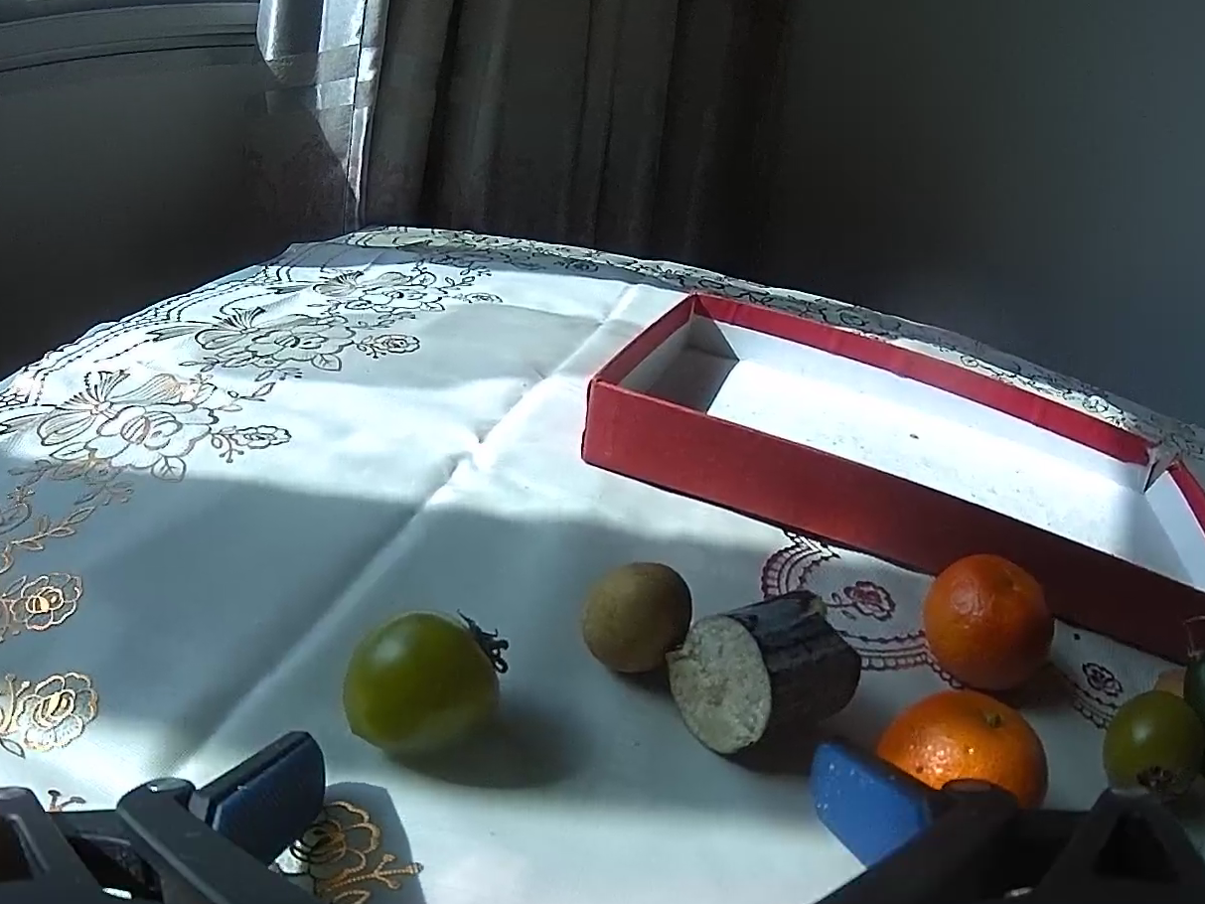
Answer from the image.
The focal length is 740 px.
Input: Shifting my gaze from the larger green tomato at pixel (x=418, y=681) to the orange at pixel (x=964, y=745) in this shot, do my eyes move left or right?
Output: right
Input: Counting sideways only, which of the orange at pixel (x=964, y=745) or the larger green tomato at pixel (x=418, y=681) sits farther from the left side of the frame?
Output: the orange
